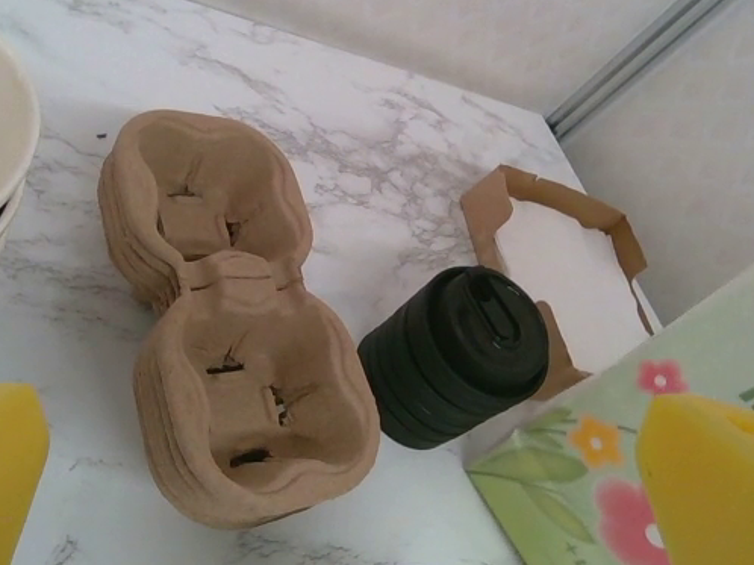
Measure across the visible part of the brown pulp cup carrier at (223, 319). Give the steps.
Real span ~ 21.1 cm
Endpoints: (154, 111), (288, 513)
Apparent span = sqrt((288 - 154)**2 + (513 - 111)**2) = 424 px
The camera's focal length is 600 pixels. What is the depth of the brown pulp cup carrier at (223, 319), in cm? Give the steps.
Depth = focal length * real span / apparent span = 600 * 21.1 / 424 = 29.9 cm
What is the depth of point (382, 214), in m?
0.507
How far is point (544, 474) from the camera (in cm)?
34.7
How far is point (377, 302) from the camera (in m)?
0.447
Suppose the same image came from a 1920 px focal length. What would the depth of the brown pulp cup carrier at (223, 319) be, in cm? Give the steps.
Depth = focal length * real span / apparent span = 1920 * 21.1 / 424 = 95.5 cm
